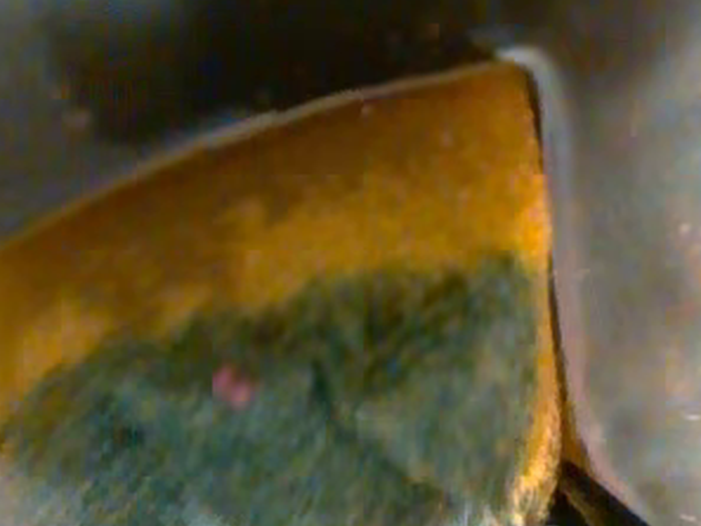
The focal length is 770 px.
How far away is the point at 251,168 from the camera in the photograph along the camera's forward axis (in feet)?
0.222

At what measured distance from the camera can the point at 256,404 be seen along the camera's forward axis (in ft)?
0.205

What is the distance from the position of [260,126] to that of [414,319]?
0.079 feet

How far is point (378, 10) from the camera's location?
0.068m

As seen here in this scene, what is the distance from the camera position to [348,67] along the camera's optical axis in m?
0.070

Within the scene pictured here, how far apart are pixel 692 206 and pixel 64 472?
0.068m

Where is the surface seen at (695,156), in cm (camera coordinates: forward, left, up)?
(7.9, -3.6, 1.1)

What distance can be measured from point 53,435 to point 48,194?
26mm

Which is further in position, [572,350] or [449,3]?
[572,350]

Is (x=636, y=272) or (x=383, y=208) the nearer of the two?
(x=383, y=208)

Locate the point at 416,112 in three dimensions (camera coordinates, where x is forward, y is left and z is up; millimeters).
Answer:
(67, -6, 13)

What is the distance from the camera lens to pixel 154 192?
7.0cm

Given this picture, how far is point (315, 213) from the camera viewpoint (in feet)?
0.210

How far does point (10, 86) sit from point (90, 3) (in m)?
0.011

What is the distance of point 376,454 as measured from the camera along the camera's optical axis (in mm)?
63

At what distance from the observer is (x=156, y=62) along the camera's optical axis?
7.0 centimetres

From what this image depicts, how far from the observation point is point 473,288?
6.3 cm

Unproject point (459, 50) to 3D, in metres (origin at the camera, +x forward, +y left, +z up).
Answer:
(0.069, -0.010, 0.020)

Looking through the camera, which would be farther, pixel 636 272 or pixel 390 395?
pixel 636 272

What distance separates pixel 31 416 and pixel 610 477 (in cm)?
8.0

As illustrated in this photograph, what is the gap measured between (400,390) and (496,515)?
0.53 inches
